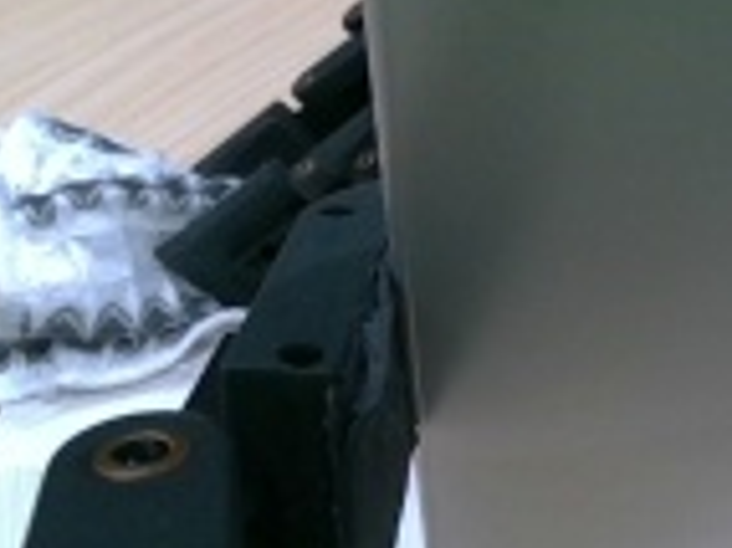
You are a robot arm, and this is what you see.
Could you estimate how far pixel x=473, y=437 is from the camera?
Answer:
Approx. 0.11 meters
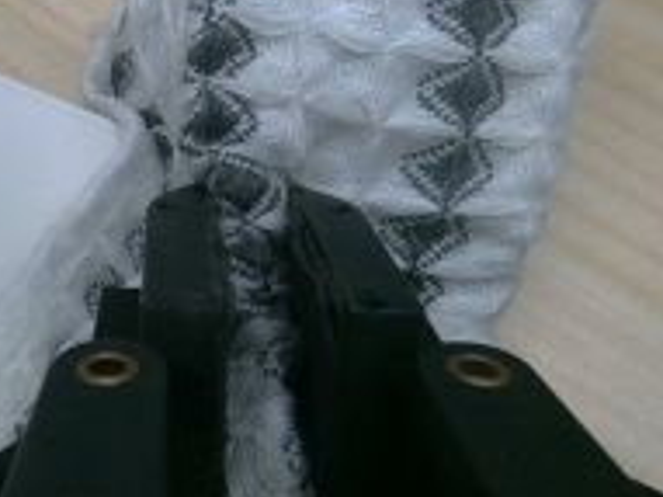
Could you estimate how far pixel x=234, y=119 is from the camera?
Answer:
Approx. 0.09 meters
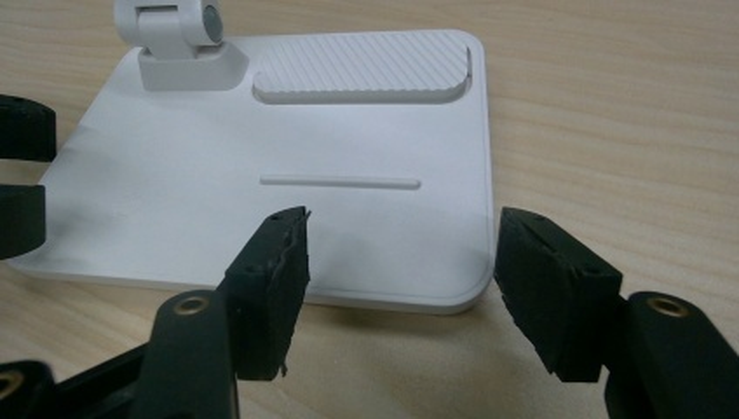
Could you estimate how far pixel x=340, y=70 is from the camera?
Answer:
Approx. 0.15 meters
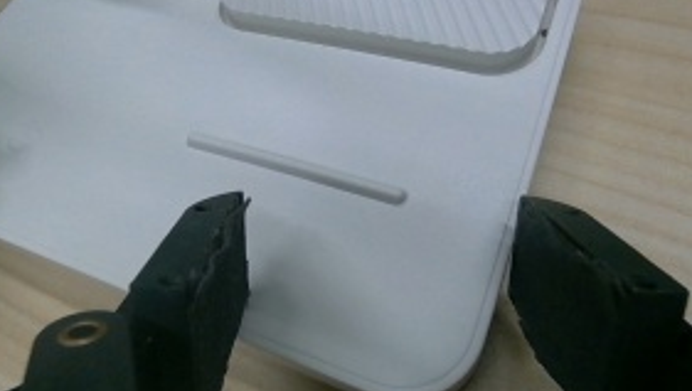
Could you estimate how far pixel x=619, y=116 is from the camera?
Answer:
Approx. 0.14 meters
